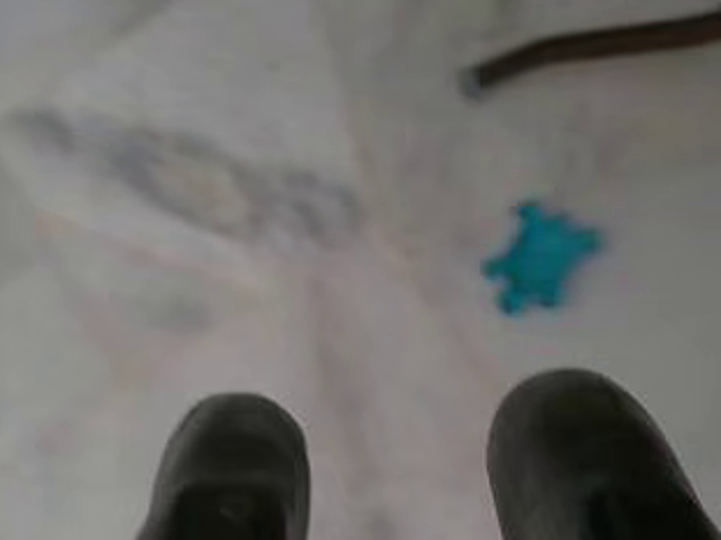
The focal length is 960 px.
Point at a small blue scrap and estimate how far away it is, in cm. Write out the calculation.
Location: (539, 258)
Opposite edges: (507, 313), (567, 211)
Span in the image = sqrt((567 - 507)^2 + (313 - 211)^2) = 118 px
Physical span ≈ 10.0 cm
Distance from the camera = focal length * physical span / span in the image = 960 * 10.0 / 118 = 81.4 cm
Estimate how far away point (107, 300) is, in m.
0.86
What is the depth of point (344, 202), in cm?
83.5
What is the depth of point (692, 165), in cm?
81.0
